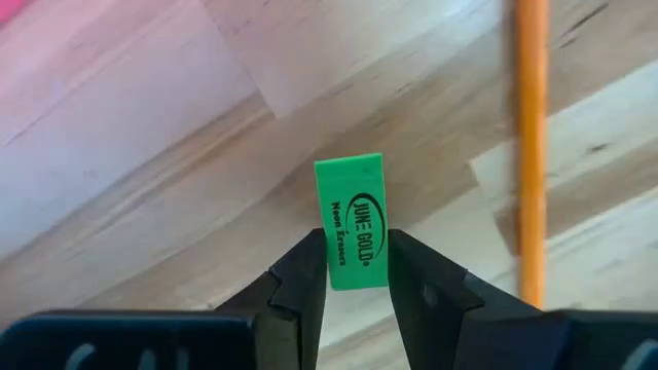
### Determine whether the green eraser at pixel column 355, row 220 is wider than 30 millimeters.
No

